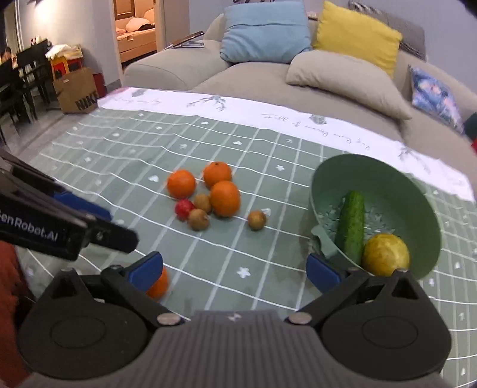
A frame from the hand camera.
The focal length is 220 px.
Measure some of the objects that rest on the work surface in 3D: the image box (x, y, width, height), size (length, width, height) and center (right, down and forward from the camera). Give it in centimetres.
1. small brown fruit: [188, 209, 22, 22], [2.4, 2.0, 2.3], [-5.1, 3.6, 28.7] cm
2. orange fruit: [210, 181, 31, 36], [3.7, 3.4, 4.2], [-1.8, 1.1, 29.9] cm
3. small brown fruit: [248, 211, 19, 20], [2.2, 1.9, 2.0], [2.4, 3.7, 29.1] cm
4. small red fruit: [175, 199, 20, 22], [2.4, 2.2, 2.1], [-7.3, 2.4, 29.8] cm
5. small brown fruit: [193, 194, 19, 20], [2.5, 1.8, 2.5], [-4.8, 1.7, 30.4] cm
6. orange fruit: [167, 170, 29, 29], [3.9, 3.2, 3.3], [-8.3, -1.1, 32.2] cm

